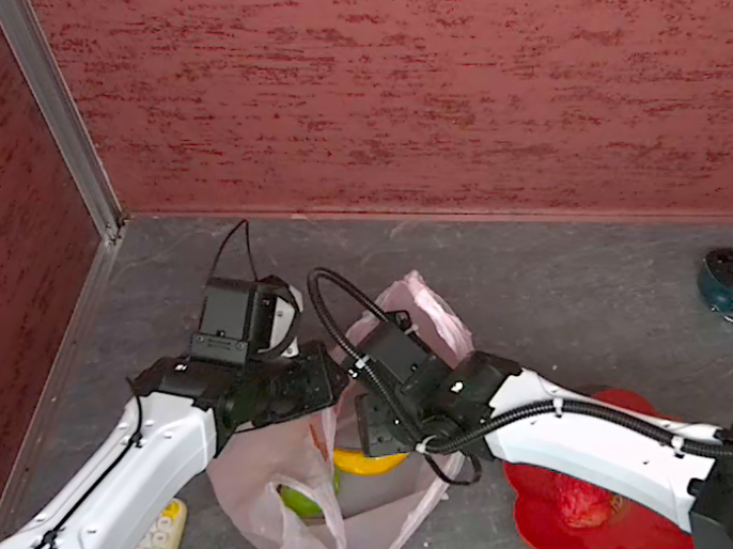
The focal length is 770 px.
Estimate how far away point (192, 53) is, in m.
1.04
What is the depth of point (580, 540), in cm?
90.7
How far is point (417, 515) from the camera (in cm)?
77.8
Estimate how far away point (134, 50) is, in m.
1.04
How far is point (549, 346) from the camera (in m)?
1.09
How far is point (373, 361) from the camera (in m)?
0.68
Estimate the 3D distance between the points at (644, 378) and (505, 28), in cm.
50.5
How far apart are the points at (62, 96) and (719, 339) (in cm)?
98.5
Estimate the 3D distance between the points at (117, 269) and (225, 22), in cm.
41.9
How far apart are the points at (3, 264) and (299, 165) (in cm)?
42.5
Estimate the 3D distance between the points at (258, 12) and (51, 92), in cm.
31.8
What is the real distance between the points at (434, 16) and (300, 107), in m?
0.24
